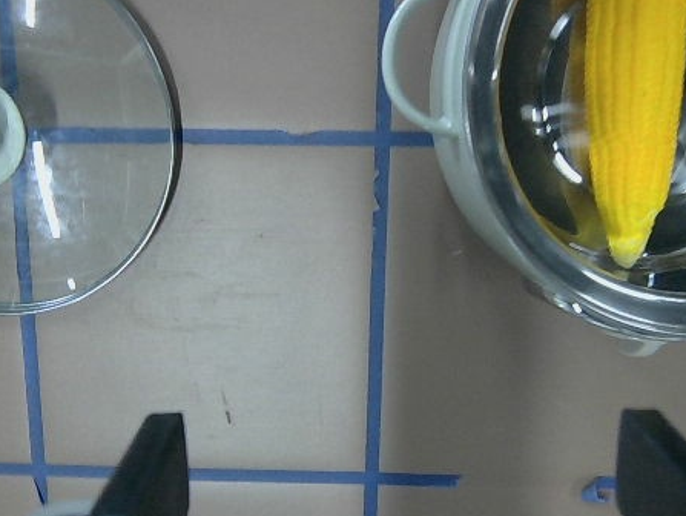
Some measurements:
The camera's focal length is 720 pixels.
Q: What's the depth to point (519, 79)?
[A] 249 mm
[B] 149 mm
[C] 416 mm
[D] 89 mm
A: C
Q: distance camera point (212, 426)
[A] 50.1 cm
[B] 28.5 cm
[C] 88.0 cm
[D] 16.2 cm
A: A
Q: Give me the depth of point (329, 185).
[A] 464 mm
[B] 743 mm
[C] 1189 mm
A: A
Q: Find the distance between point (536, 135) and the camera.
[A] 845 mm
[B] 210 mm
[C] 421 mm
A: C
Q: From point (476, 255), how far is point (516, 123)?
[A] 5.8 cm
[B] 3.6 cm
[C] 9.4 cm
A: C
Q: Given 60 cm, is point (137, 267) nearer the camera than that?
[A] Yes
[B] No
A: A
